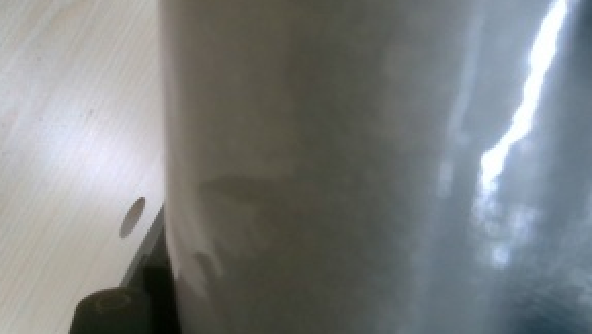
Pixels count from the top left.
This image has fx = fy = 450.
Quick check: how far is the spot at (74, 175) from the spot at (62, 80) (cm)?
Just about 10.2 centimeters.

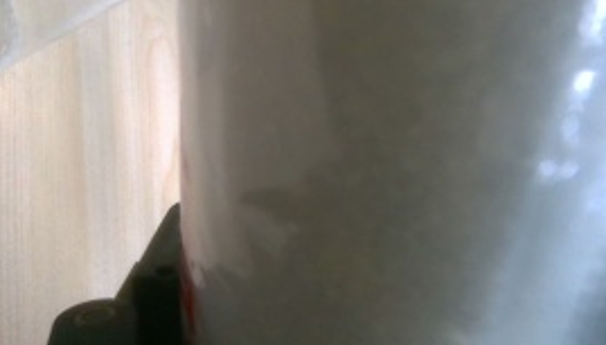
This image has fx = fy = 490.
Quick check: how far is the spot at (86, 177) from the spot at (136, 233) (cm)?
Just about 3.5 centimeters.

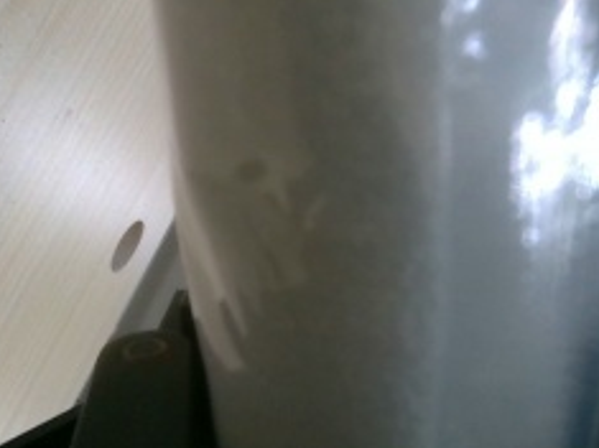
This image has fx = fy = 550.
Quick check: how far is the spot at (123, 31) from the spot at (75, 141) (cm)?
Just about 6.7 centimeters.

